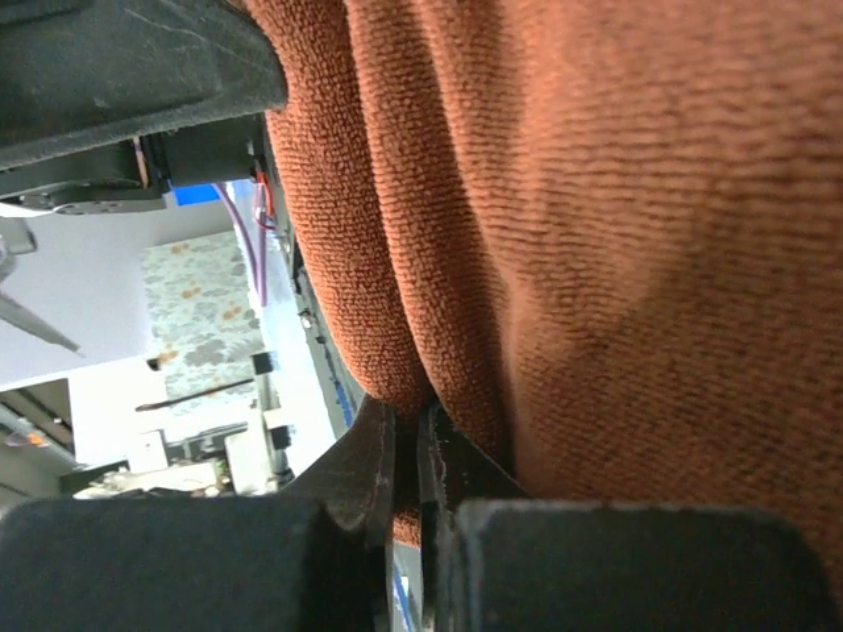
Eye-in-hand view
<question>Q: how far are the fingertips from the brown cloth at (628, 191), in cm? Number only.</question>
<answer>8.9</answer>
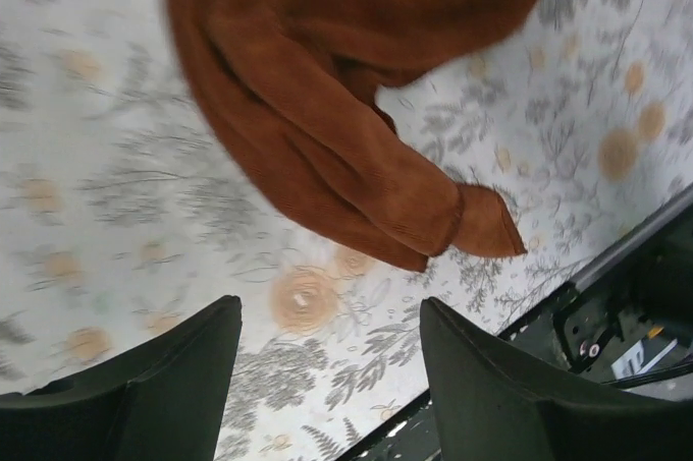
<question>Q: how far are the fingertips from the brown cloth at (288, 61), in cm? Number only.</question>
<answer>12.6</answer>
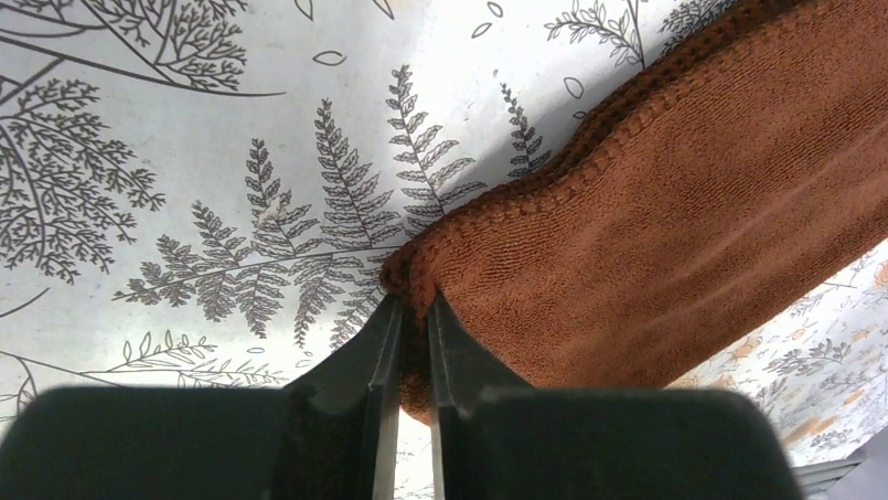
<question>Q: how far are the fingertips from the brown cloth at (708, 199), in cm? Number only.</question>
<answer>10.5</answer>
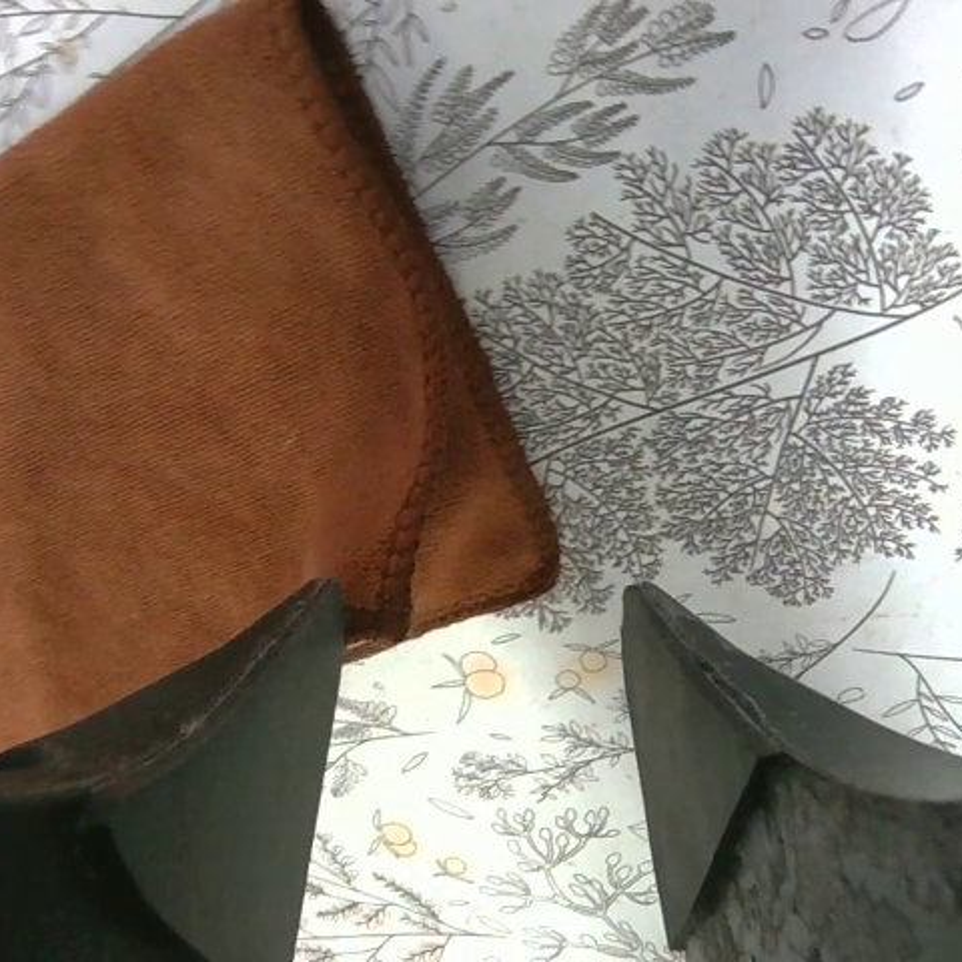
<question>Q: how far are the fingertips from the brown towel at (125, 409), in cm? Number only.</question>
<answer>11.4</answer>
